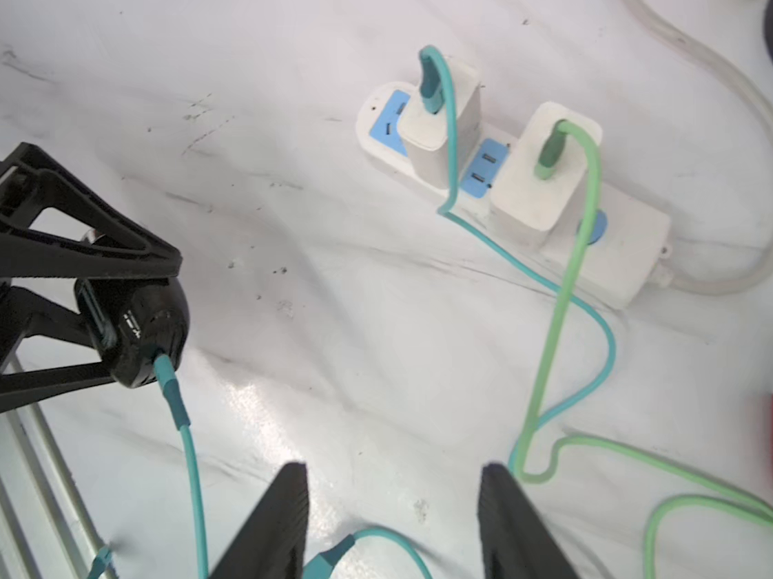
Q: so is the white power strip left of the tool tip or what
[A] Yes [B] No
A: B
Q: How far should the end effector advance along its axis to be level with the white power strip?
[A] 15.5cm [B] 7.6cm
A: A
